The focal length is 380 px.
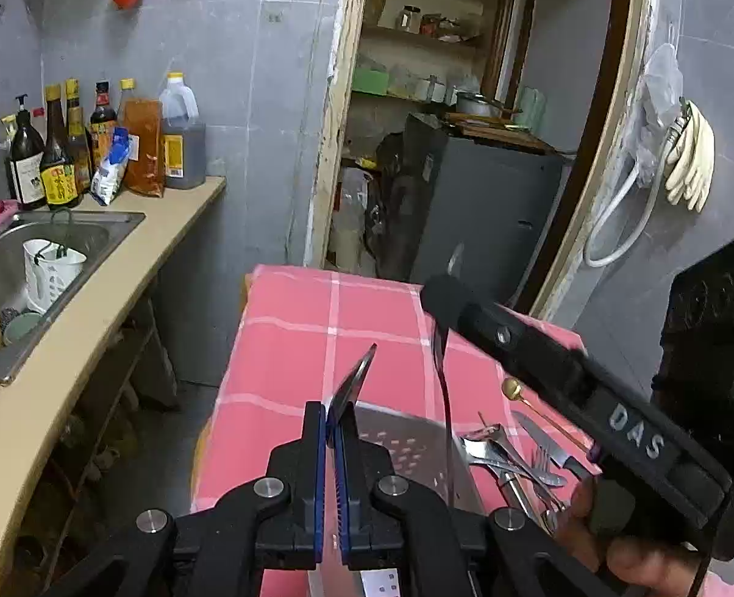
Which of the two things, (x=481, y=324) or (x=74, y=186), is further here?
(x=74, y=186)

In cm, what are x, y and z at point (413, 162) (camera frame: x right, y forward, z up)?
(19.0, 141.2, 53.7)

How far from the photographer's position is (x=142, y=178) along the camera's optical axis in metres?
0.629

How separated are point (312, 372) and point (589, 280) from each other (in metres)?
0.946

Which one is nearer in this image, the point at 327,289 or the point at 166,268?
the point at 327,289

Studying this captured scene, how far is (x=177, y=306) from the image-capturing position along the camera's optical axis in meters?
0.975

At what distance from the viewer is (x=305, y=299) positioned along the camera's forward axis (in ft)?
1.452

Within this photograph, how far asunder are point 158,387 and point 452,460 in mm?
1121

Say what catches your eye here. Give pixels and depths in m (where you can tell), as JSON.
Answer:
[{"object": "slim gold-coloured spoon", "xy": [513, 390]}, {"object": "table knife", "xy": [545, 441], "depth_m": 0.364}, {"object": "steel sink", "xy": [27, 271], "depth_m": 0.488}]

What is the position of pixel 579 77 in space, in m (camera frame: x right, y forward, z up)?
(0.827, 1.069, 0.835)

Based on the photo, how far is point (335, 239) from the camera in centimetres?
184.1

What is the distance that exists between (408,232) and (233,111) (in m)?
0.887

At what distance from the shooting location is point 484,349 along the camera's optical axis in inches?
5.31

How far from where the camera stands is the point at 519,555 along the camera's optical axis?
53 mm

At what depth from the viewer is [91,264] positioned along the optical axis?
1.438ft

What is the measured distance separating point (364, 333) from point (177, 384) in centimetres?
102.6

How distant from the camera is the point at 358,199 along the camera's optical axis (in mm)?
1736

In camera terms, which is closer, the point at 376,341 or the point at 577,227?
the point at 376,341
